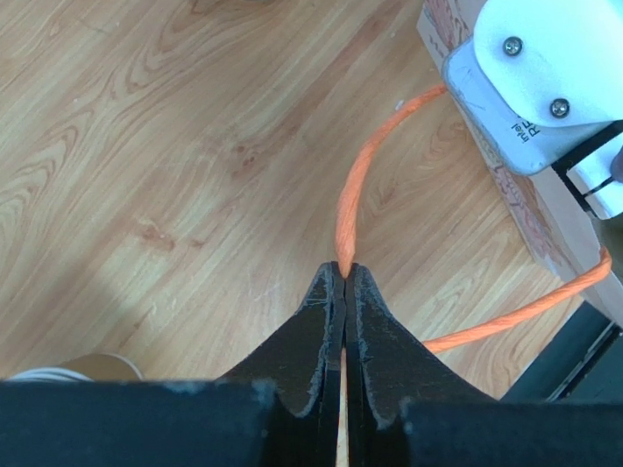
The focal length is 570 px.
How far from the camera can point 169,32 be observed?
0.431m

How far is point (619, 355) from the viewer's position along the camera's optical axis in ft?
1.445

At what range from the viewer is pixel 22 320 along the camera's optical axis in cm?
44.3

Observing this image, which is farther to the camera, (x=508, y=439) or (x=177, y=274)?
(x=177, y=274)

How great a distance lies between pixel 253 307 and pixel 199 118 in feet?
0.491

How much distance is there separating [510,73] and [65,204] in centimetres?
37.8

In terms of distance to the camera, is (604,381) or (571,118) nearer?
(571,118)

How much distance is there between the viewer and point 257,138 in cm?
43.5

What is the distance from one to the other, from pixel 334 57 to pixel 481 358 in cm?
26.1

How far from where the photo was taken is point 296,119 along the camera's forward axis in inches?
17.09

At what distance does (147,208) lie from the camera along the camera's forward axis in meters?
0.438

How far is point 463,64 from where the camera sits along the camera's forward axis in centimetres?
15.2

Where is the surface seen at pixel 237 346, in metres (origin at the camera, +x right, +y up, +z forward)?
(-0.055, -0.086, 0.443)

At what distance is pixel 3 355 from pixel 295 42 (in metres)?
0.323

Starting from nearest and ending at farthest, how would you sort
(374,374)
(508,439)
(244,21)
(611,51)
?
(508,439) → (374,374) → (611,51) → (244,21)

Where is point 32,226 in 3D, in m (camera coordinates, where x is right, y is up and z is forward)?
(-0.208, 0.006, 0.439)

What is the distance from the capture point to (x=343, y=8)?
430mm

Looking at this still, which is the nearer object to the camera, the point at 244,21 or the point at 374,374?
the point at 374,374

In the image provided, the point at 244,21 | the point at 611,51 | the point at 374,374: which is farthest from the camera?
the point at 244,21

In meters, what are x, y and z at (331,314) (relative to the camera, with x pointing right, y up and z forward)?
(0.004, -0.015, 0.106)

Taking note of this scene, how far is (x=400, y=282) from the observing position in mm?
440

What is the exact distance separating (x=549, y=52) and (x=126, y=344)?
1.269 ft

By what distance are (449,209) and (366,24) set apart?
0.515 feet
